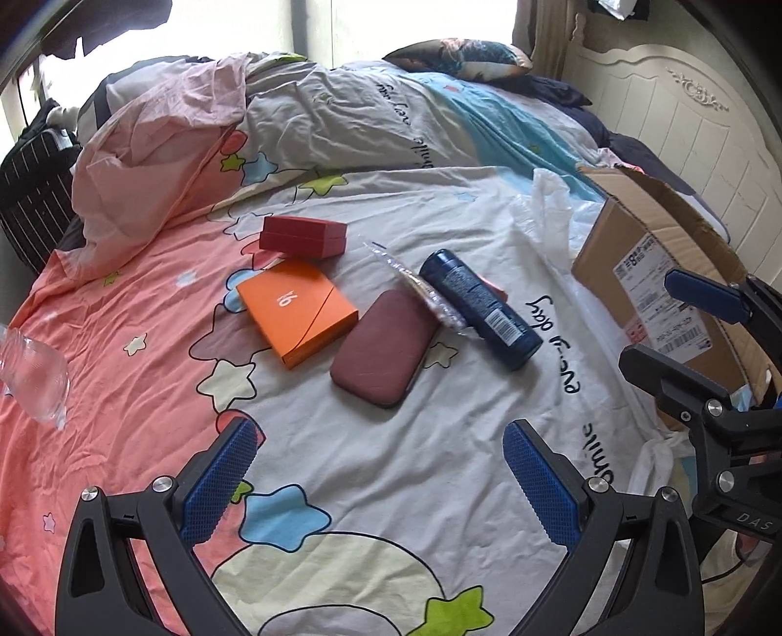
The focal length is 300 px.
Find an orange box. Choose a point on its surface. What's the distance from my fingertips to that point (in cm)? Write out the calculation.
Where the fingertips would meet: at (379, 414), depth ≈ 13.1 cm
Orange box: at (297, 307), depth ≈ 25.1 cm
Forward = object depth − fingertip depth = 25.1 − 13.1 = 12.0 cm
Right of the fingertips ≈ -7.0 cm
Down from the fingertips ≈ -5.8 cm
Distance = √(forward² + right² + down²) = √(12.0² + (-7.0)² + (-5.8)²) = 15.1 cm
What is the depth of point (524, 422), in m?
0.100
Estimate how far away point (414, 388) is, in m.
0.235
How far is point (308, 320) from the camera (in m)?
0.244
